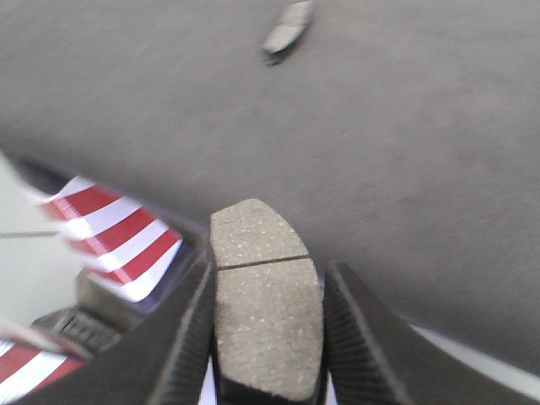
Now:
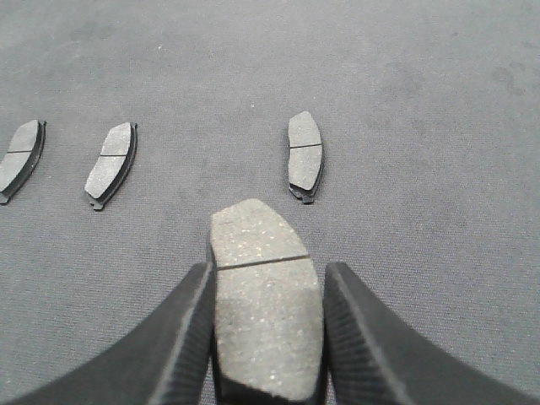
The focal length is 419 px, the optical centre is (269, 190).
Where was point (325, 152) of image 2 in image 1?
out of view
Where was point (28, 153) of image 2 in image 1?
[299, 26]
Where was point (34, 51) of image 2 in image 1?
out of view
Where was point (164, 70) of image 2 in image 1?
out of view
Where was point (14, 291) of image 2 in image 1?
[284, 130]
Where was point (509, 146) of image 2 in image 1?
out of view
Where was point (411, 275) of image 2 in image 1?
out of view
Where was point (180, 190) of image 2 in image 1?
[441, 83]
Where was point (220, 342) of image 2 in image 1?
moved
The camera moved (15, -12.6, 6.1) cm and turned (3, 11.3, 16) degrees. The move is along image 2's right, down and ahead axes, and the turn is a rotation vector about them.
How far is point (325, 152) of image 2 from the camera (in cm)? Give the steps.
Same point in image 1: out of view, so can't triangulate
Estimated depth: about 43.2 cm
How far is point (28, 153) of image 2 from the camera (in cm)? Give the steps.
Same point in image 1: (299, 26)
Lens distortion: small
With the camera's turn undone = (299, 26) rotated by (-3, -11.3, -16) degrees = (174, 58)
Parallax in x = 174 - 28 = 146 px
Pixels from centre = 174 - 269 = -95 px
Depth = (focal length * move right - pixels from centre * move ahead) / parallax = (419 * 15 - (-95) * 6.1) / 146 = (6285 - (-579.5)) / 146 = 6864.5 / 146 = 47.0 cm
